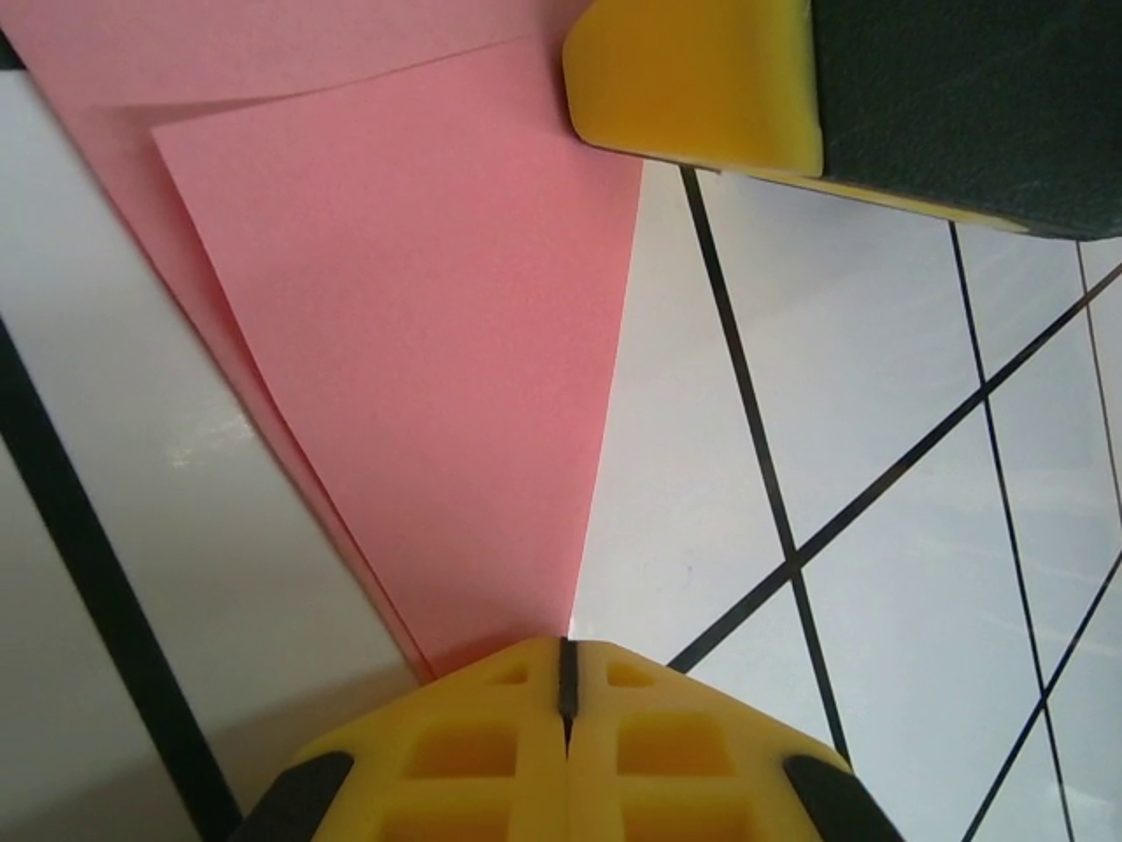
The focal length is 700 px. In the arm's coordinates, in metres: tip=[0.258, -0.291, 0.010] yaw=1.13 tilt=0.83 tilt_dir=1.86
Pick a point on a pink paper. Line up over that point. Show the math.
Pink paper: pixel (423, 253)
Where the gripper would land: (548, 670)
Offset right in the picture ≈ -0.021 m
Offset up in the picture ≈ 0.055 m
Picture right, in the arm's axes = (cos(yaw), sin(yaw)) = (cos(1.13), sin(1.13)) = (0.427, 0.904)
Picture up, in the arm's axes = (-sin(yaw), cos(yaw)) = (-0.904, 0.427)
Move = offset right × picture right + offset up × picture up = -0.021 × (0.427, 0.904) + 0.055 × (-0.904, 0.427) = (-0.059, 0.005) m
New position = tip + move = (0.258, -0.291) + (-0.059, 0.005) = (0.199, -0.286) m
Length of the move = √((-0.059)² + 0.005²) = 0.059 m
Already lined up (within 0.02 m)? 0.059 ≥ 0.02, so no
